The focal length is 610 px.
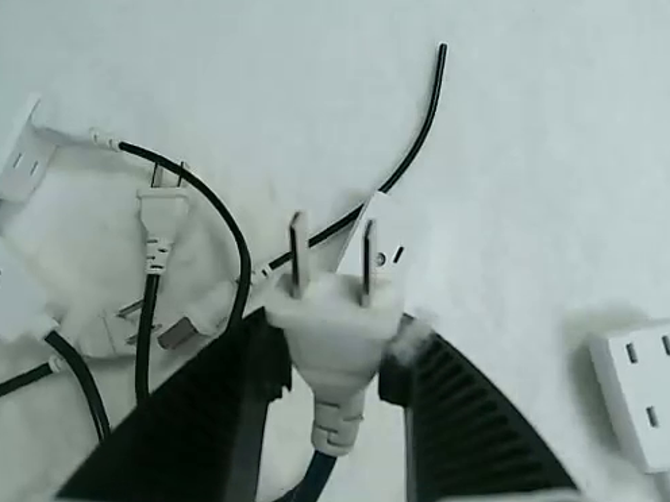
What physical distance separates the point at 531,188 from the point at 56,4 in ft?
0.85

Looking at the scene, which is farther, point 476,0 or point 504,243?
point 476,0

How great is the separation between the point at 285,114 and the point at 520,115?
0.10 meters

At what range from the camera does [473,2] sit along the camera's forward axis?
0.896ft

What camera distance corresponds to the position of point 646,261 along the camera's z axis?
0.23 meters

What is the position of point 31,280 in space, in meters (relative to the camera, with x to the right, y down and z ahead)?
(-0.131, 0.013, 0.271)

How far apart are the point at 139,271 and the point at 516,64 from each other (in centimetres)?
18.9

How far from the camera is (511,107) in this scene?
0.26 metres

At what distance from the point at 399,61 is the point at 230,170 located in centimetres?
9.1

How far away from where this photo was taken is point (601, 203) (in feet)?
0.79

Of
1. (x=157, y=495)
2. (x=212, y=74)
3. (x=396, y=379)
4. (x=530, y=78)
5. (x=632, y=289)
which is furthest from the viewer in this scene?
(x=212, y=74)

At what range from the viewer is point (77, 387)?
0.27 m

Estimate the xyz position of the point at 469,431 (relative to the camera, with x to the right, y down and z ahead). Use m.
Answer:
(0.022, 0.029, 0.097)

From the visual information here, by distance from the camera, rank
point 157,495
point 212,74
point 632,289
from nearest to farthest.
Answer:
point 157,495 → point 632,289 → point 212,74

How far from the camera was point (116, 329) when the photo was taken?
0.26 metres

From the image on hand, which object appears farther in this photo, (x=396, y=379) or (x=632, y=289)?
(x=632, y=289)

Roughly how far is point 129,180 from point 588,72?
0.689 ft

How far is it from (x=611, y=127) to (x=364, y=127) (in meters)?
0.10

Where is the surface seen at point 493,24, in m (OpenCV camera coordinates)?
(0.070, -0.100, 0.268)

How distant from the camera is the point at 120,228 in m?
0.28

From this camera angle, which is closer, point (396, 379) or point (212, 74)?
point (396, 379)

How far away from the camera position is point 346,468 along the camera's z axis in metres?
0.24

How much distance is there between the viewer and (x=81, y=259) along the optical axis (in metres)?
0.28
